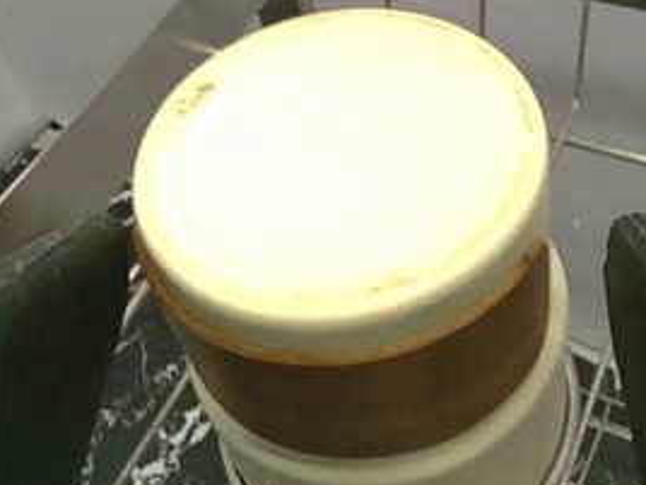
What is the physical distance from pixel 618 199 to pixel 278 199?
39.6 cm

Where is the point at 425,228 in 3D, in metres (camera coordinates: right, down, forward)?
(0.014, -0.002, 0.129)

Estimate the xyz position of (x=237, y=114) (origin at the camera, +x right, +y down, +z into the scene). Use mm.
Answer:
(-13, -20, 150)

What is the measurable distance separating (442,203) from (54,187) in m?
0.14

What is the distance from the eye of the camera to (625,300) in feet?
0.45

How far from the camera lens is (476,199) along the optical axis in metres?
0.13

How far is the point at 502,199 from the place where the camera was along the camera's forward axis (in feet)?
0.42

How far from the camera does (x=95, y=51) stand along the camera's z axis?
67.2cm

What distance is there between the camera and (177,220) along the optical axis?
13.8cm

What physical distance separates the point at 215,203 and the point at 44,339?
32mm

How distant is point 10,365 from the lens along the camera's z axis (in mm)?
109

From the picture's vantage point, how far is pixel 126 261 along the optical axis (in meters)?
0.15

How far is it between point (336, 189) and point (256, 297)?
2.0cm

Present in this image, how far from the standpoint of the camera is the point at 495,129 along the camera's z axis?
135 millimetres

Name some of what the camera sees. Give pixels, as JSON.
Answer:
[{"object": "brown-and-cream cup", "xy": [350, 285]}]
